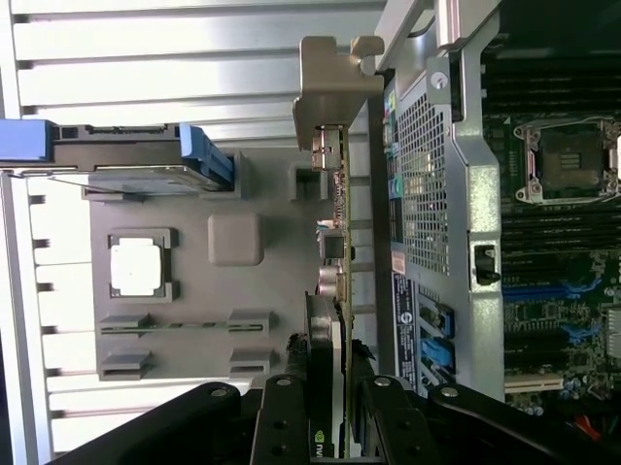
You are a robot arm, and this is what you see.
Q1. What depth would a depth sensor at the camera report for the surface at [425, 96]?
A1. 24.0 centimetres

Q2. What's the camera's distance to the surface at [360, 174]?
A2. 35.5 centimetres

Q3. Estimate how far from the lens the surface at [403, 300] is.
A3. 34.1 centimetres

